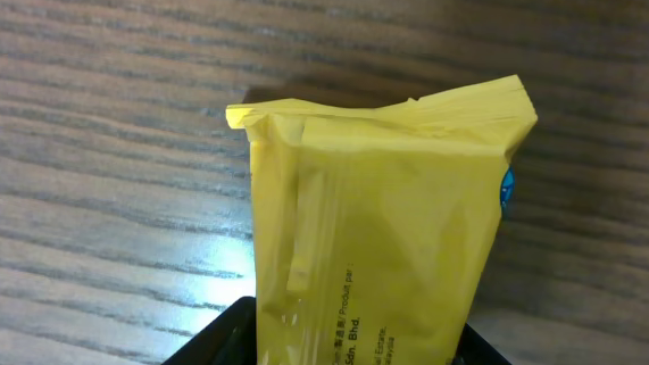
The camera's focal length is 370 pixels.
1. Quick one: depth of the point at (356,204)?
approximately 6.7 cm
2. From this vantage point, how far off is the point at (247,113)?
approximately 8.6 cm
3. Now determine: the point at (610,7) or the point at (42,264), which is farther from the camera?
the point at (42,264)
4. depth from camera for the point at (159,190)
approximately 9.8 cm
